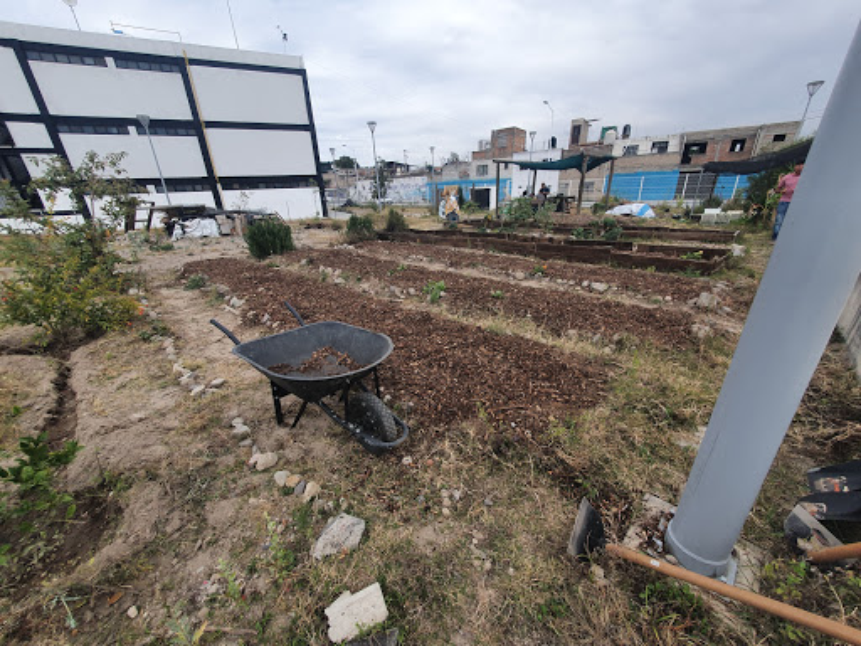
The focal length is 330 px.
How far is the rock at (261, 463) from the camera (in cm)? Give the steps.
Endpoints: (249, 463), (278, 459)
True size ≈ 21.6 cm
Apparent size = √((278 - 249)² + (463 - 459)²) = 29 px
Distance from the camera = focal length · true size / apparent size = 330 · 21.6 / 29 = 245.8 cm
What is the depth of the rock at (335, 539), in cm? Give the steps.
Endpoints: (312, 557), (365, 521)
True size ≈ 36.5 cm
Apparent size = √((365 - 312)² + (557 - 521)²) = 64 px
Distance from the camera = focal length · true size / apparent size = 330 · 36.5 / 64 = 188.2 cm
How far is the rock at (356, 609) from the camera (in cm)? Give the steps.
Endpoints: (327, 622), (386, 604)
True size ≈ 29.0 cm
Apparent size = √((386 - 327)² + (622 - 604)²) = 62 px
Distance from the camera = focal length · true size / apparent size = 330 · 29.0 / 62 = 154.4 cm
